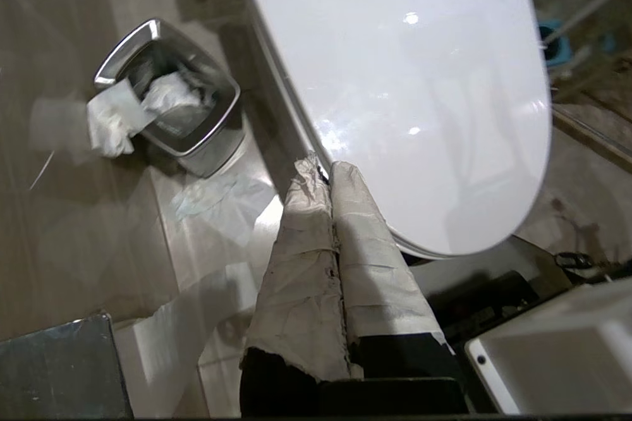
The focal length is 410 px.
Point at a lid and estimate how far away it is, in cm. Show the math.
Pixel: (419, 81)
Edge pixels: (298, 113), (552, 113)
Span in the image = 552 - 298 = 254 px
True span ≈ 35.8 cm
Distance = focal length × true span / span in the image = 410 × 35.8 / 254 = 57.8 cm
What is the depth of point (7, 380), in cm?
26.6
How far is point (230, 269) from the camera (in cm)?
97.6
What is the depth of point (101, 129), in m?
0.672
